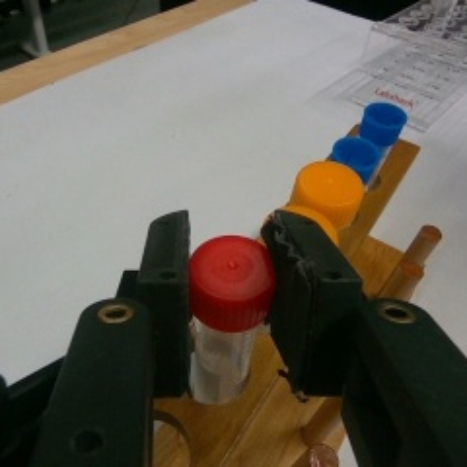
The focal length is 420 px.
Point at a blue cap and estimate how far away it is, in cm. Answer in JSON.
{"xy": [384, 115], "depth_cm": 16.8}
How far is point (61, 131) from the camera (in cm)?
36.2
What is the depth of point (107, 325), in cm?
6.8
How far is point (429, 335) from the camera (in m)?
0.065
